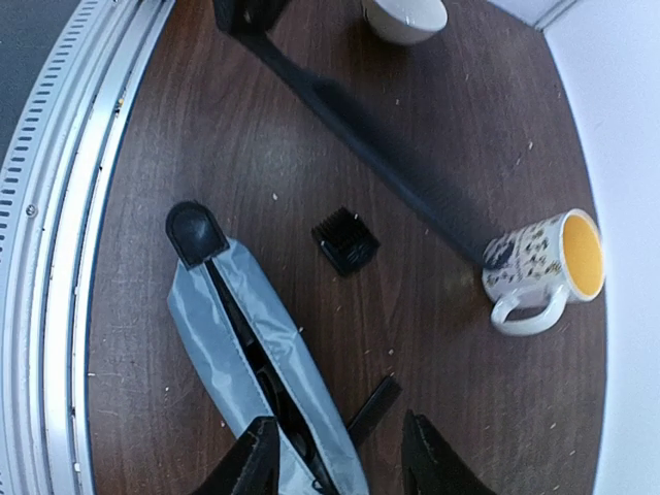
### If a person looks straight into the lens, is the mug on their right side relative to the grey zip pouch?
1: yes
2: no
2

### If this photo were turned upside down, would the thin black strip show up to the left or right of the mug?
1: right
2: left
1

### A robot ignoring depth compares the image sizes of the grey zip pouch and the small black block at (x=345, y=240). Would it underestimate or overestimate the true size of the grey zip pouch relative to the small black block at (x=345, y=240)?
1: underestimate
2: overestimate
2

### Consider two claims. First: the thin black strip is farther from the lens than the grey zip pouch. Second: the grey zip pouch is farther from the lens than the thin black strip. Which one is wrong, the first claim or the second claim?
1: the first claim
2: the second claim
2

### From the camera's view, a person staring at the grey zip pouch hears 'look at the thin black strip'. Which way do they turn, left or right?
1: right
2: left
1

